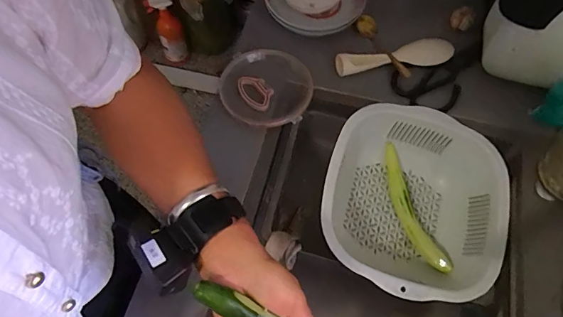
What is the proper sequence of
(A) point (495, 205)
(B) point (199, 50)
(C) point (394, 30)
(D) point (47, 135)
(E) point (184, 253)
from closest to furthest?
(D) point (47, 135)
(E) point (184, 253)
(A) point (495, 205)
(C) point (394, 30)
(B) point (199, 50)

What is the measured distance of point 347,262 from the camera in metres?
0.536

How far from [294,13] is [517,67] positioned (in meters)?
0.358

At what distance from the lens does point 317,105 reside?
660 mm

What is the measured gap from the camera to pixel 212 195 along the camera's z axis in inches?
15.12

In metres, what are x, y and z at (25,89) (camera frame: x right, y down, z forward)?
(-0.153, -0.041, 0.245)

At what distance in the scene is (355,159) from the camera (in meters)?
0.657

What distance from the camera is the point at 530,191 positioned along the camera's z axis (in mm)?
590

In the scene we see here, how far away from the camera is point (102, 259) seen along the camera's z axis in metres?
0.430

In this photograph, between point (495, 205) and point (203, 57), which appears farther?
point (203, 57)

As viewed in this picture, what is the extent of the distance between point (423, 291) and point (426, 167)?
0.218 meters

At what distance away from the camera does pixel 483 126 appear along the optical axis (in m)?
0.632

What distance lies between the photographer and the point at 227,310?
0.347 m

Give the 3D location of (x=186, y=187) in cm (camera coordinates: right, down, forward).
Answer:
(-8.8, 2.7, 38.0)

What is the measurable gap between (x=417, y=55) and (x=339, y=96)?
14.8 cm

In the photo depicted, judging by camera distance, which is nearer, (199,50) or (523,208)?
(523,208)

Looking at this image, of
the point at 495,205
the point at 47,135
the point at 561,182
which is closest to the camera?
the point at 47,135

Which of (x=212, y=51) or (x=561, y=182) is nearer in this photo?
(x=561, y=182)

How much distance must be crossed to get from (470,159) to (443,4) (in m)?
0.350

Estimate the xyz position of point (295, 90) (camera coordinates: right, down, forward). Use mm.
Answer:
(22, -109, 659)

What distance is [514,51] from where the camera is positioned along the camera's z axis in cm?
58.3

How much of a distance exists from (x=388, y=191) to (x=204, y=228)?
1.283 ft
